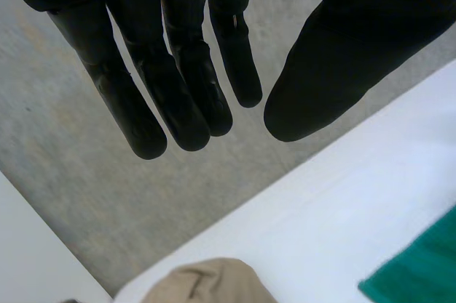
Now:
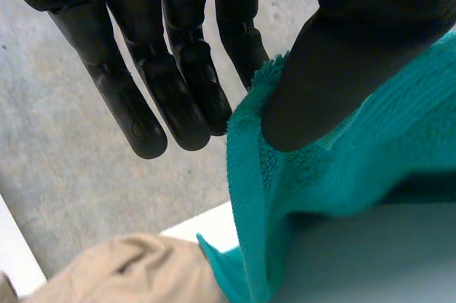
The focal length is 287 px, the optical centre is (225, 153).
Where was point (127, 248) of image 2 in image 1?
[187, 276]
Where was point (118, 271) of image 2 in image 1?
[189, 297]
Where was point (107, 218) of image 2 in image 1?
[146, 235]
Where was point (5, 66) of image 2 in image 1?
[33, 126]
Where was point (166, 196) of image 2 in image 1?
[192, 208]
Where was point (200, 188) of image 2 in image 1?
[219, 196]
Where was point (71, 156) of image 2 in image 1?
[106, 191]
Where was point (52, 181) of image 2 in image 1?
[94, 215]
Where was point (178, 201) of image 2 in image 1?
[202, 211]
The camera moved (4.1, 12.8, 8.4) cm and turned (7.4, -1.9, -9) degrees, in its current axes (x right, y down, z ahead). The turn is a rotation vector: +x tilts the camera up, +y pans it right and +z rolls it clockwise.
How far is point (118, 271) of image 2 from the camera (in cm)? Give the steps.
In image 1: (189, 297)
Lens distortion: small
Corrected for the turn = (189, 297) rotated by (-7.4, 1.9, 9) degrees = (170, 338)
Disparity in y = 338 - 271 = 67 px
Pixels from centre = 338 - 153 = 185 px
Depth = (focal length × move down - pixels from centre × move ahead) / disparity = (287 × 12.8 - 185 × 8.4) / 67 = (3673.6 - 1554) / 67 = 2119.6 / 67 = 31.6 cm
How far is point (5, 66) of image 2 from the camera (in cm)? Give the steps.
In image 1: (33, 126)
Lens distortion: small
Corrected for the turn = (33, 126) rotated by (-7.4, 1.9, 9) degrees = (52, 135)
Disparity in y = 135 - 66 = 69 px
Pixels from centre = 135 - 153 = -18 px
Depth = (focal length × move down - pixels from centre × move ahead) / disparity = (287 × 12.8 - (-18) × 8.4) / 69 = (3673.6 - (-151.2)) / 69 = 3824.8 / 69 = 55.4 cm
